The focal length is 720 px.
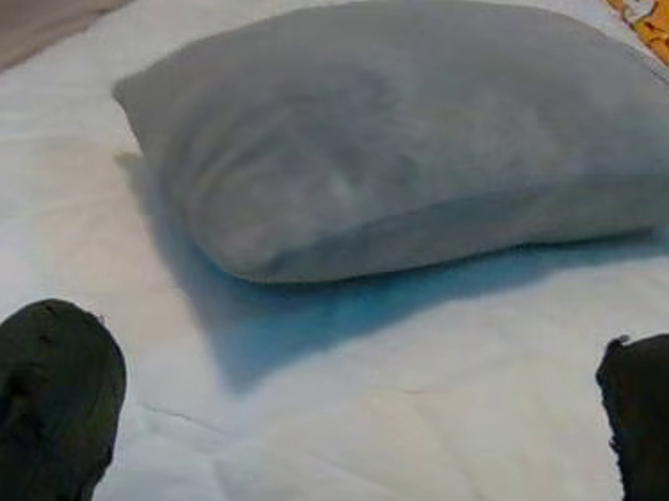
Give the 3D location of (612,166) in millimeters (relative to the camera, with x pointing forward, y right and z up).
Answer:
(442, 166, 49)

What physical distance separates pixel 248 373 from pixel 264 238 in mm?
84

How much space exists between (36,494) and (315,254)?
0.286 meters

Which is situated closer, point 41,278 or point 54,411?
point 54,411

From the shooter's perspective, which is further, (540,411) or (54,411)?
(540,411)

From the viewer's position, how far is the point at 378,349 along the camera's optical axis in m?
0.400

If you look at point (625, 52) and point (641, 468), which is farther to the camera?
point (625, 52)

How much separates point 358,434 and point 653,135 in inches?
10.30

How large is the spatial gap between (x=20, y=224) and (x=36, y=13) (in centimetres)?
40.4

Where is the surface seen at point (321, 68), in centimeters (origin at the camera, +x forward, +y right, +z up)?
(38.5, -0.7, 9.4)

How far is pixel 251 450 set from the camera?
34.6cm

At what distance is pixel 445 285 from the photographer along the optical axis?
45.8 centimetres

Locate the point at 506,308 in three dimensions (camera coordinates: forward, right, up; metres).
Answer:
(0.447, 0.105, -0.036)

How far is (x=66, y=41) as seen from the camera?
2.649 feet

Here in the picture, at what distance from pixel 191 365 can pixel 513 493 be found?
0.174 m

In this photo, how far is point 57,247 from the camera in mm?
451

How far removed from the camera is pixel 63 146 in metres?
0.574

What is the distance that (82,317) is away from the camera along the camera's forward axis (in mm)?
93

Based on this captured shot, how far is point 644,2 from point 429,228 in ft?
3.050

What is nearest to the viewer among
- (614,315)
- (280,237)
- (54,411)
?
(54,411)

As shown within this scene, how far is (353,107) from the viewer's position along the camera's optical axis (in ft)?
1.218

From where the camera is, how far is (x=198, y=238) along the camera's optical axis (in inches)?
13.83

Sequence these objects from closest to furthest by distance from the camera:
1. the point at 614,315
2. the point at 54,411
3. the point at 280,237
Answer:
the point at 54,411 → the point at 280,237 → the point at 614,315
